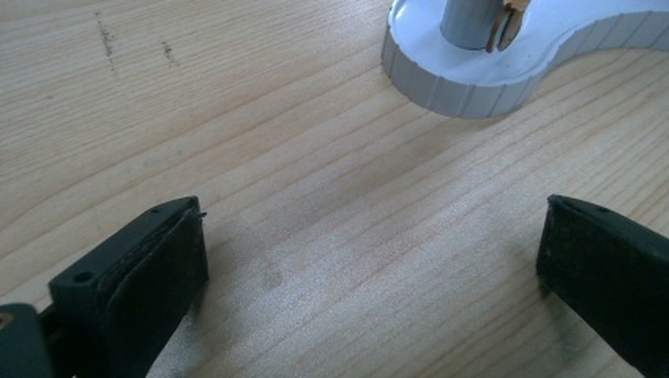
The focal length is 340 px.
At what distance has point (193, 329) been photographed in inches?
3.49

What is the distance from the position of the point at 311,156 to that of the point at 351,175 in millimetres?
15

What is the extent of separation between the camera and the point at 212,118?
119 millimetres

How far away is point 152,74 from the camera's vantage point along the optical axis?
129 mm

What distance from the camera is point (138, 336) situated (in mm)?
61

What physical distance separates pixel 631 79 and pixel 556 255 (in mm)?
93

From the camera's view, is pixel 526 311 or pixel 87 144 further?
pixel 87 144

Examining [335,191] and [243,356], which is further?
[335,191]

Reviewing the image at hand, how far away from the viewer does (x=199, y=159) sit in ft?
0.37

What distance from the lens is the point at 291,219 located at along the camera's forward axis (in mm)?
102

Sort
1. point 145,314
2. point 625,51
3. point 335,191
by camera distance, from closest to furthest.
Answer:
1. point 145,314
2. point 335,191
3. point 625,51

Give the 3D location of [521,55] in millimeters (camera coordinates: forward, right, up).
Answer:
(113, 62, 45)

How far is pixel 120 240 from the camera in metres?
0.06

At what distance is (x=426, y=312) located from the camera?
0.09m

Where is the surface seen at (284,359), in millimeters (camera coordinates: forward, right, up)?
(85, -13, -43)

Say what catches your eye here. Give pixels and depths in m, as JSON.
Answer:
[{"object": "stand", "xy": [475, 81], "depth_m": 0.108}]

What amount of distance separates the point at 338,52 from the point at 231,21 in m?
0.05

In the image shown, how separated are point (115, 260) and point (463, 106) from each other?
4.15 inches
